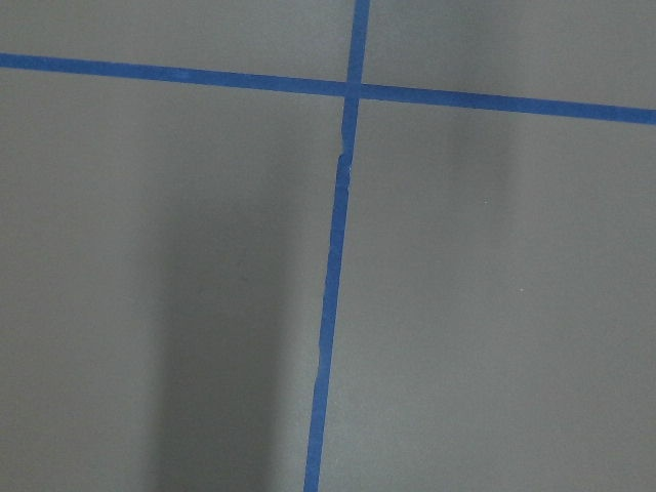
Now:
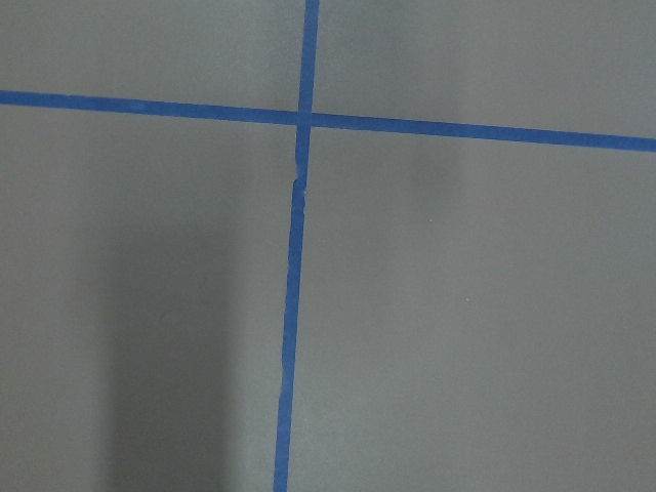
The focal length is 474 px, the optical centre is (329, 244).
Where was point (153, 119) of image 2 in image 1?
[197, 88]
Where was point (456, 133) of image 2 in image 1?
[518, 108]
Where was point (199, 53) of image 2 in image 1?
[246, 20]
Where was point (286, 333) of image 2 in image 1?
[325, 315]
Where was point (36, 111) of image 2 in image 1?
[82, 78]
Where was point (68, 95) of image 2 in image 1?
[113, 63]
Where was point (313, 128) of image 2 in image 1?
[361, 100]
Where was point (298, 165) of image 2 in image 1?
[344, 139]
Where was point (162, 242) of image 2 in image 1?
[202, 215]
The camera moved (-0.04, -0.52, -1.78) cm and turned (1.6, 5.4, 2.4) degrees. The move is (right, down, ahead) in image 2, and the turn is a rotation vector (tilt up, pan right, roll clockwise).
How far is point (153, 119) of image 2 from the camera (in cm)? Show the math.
Match in image 1: (197, 88)
Lens distortion: small
Corrected for the turn = (197, 88) rotated by (-1.6, -5.4, -2.4) degrees = (142, 105)
Parallax in y = 105 − 119 = -14 px
Pixels from centre = 105 − 244 = -139 px
Depth = (focal length × move down − pixels from centre × move ahead) / parallax = (474 × (-0.52) − (-139) × (-1.78)) / (-14) = (-246.48 − 247.42) / (-14) = -493.9 / (-14) = 35.3 cm
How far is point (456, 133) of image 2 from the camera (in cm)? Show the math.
Match in image 1: (518, 108)
Lens distortion: small
Corrected for the turn = (518, 108) rotated by (-1.6, -5.4, -2.4) degrees = (461, 120)
Parallax in y = 120 − 133 = -13 px
Pixels from centre = 120 − 244 = -124 px
Depth = (focal length × move down − pixels from centre × move ahead) / parallax = (474 × (-0.52) − (-124) × (-1.78)) / (-13) = (-246.48 − 220.72) / (-13) = -467.2 / (-13) = 35.9 cm
